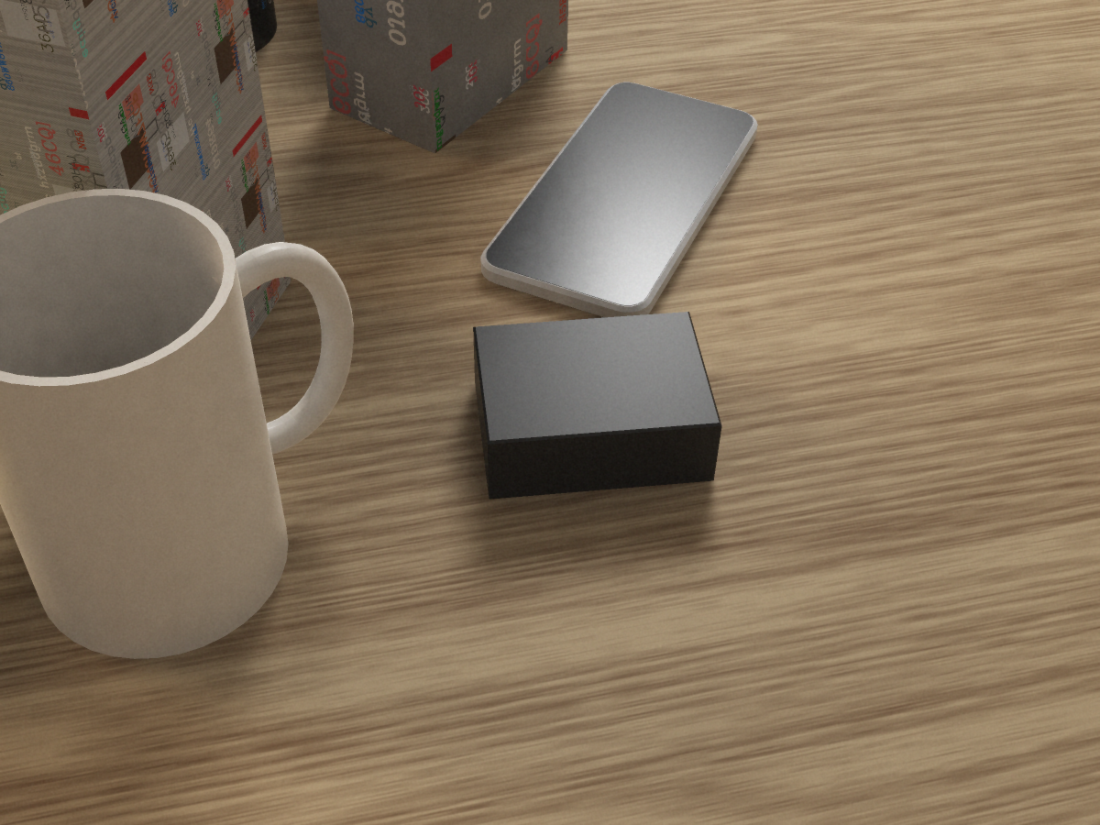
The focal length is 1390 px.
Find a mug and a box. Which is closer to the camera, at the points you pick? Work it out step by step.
Mug: pixel (158, 436), depth: about 35.3 cm
Box: pixel (594, 405), depth: about 44.9 cm
Depths: 35.3 < 44.9
Closer to the camera: mug
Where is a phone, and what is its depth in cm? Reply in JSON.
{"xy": [621, 202], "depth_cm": 55.7}
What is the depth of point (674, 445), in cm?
44.8
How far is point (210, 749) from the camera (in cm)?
39.2
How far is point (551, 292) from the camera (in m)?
0.52
